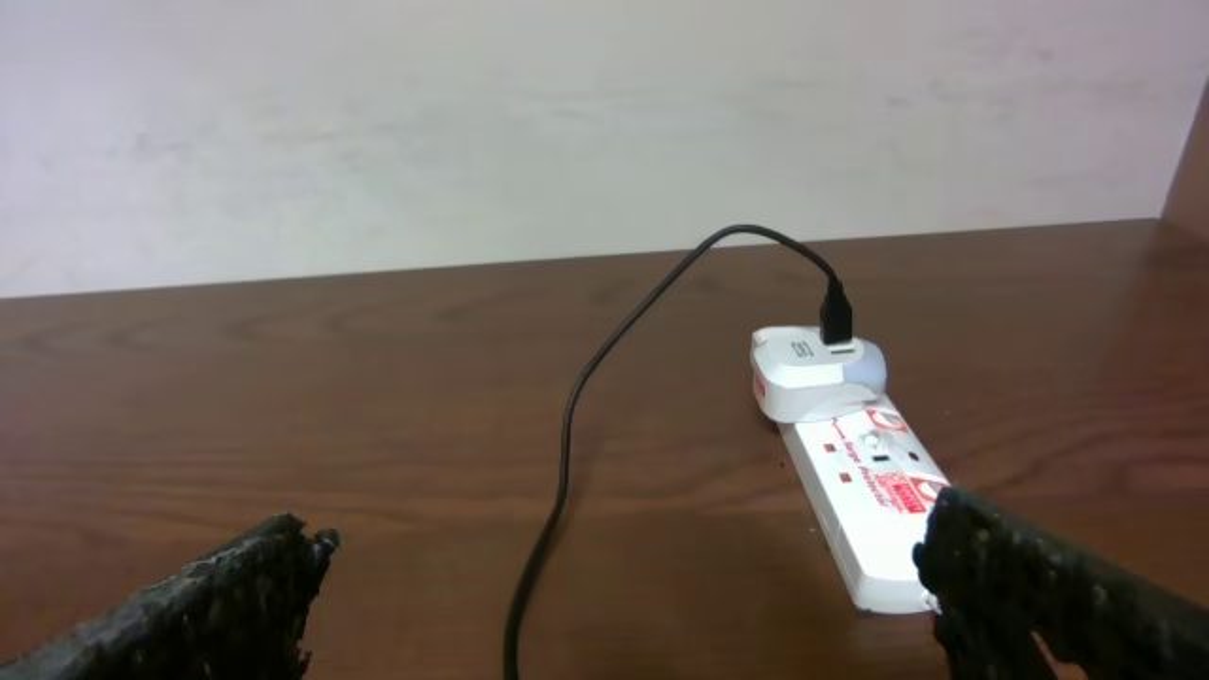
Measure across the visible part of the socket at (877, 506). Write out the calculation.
Actual size ≈ 6.6 cm
Opposite edges: (822, 530), (943, 478)
Apparent size = √((943 − 822)² + (530 − 478)²) = 132 px
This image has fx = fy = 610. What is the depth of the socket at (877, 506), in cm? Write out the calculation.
Depth = focal length × actual size / apparent size = 610 × 6.6 / 132 = 30.5 cm
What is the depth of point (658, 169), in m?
0.59
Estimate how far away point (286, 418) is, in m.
0.43
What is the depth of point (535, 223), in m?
0.61
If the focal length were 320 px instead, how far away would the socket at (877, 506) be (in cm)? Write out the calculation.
Depth = focal length × actual size / apparent size = 320 × 6.6 / 132 = 16.0 cm
